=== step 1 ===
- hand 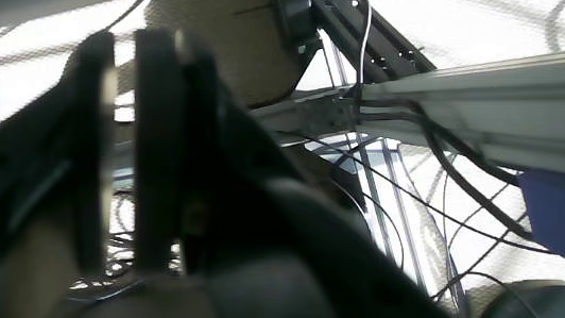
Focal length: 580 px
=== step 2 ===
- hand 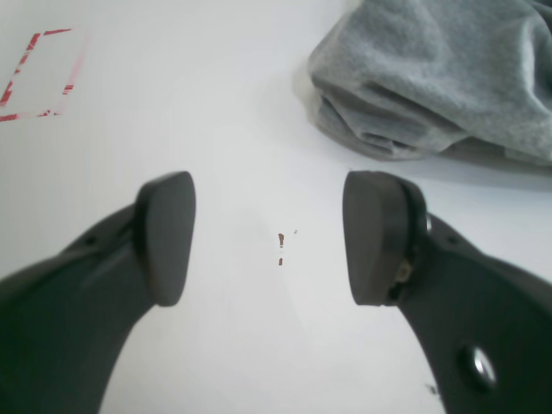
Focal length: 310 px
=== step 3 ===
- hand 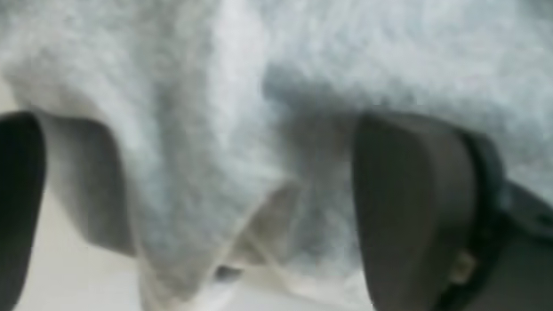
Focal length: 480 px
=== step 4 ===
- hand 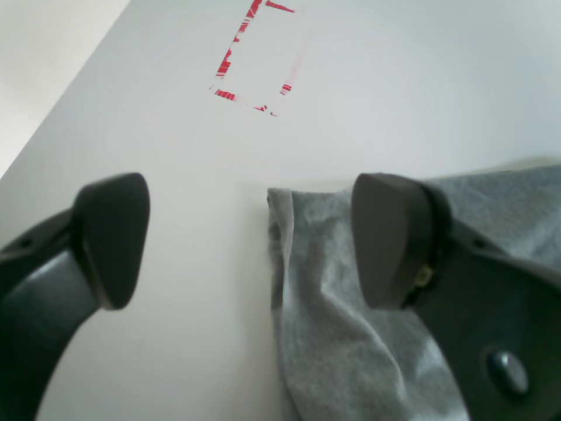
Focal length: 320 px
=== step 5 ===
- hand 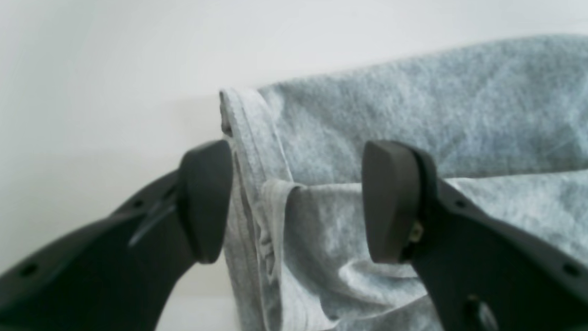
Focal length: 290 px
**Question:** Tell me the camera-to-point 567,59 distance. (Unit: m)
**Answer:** Estimated at 0.143 metres.

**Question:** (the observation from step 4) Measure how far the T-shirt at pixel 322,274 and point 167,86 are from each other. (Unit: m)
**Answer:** Looks like 0.255 metres.

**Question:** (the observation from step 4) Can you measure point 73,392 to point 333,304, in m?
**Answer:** Approximately 0.210 metres.

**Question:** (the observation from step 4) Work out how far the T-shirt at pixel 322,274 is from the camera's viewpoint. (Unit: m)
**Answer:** Approximately 0.270 metres.

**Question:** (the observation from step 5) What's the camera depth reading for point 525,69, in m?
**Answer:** Somewhere near 0.144 metres.

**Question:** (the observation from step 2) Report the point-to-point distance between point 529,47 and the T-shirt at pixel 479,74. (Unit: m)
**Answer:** 0.032 metres

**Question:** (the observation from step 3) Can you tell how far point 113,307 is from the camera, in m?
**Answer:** 0.159 metres or so.

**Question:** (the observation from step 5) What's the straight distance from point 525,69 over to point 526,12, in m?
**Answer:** About 0.028 metres, straight-line.

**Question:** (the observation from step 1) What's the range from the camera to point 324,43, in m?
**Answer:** 0.870 metres or so.

